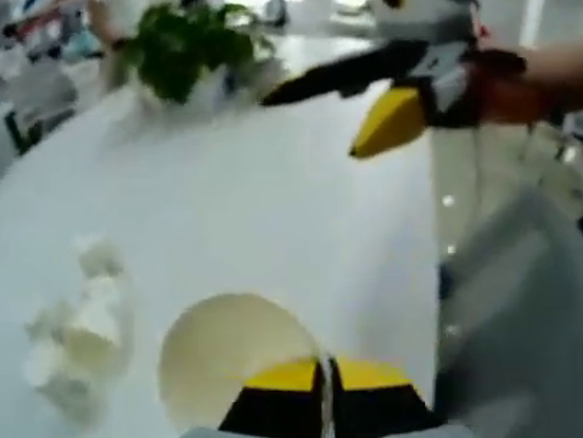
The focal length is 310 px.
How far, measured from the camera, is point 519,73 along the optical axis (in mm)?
165

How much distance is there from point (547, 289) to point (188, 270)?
15.57 inches

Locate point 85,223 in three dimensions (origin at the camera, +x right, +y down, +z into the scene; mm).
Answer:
(-360, 5, 444)

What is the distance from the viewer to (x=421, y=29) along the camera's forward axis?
0.609 feet

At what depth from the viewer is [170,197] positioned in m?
0.48

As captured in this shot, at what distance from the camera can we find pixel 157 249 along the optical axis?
0.40m

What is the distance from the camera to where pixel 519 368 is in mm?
188

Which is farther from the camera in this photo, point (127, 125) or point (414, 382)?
point (127, 125)

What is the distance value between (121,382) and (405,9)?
0.43 meters

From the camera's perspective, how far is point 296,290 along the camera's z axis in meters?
0.34

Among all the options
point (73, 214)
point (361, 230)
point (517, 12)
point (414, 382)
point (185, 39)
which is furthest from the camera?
point (517, 12)

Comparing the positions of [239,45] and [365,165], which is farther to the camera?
[239,45]

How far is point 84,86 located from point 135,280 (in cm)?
242.0

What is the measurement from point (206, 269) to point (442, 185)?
176.7 centimetres

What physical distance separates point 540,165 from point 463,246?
97.63 inches

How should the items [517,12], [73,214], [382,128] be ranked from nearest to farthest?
[382,128] < [73,214] < [517,12]

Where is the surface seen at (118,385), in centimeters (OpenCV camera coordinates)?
(-18.9, 17.3, 25.1)

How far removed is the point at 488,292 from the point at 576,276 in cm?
11.1

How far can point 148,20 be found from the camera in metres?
0.58

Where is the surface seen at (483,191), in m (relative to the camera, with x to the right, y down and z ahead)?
(1.233, -0.186, 1.695)

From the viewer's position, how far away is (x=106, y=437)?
206 mm

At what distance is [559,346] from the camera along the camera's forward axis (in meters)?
0.16
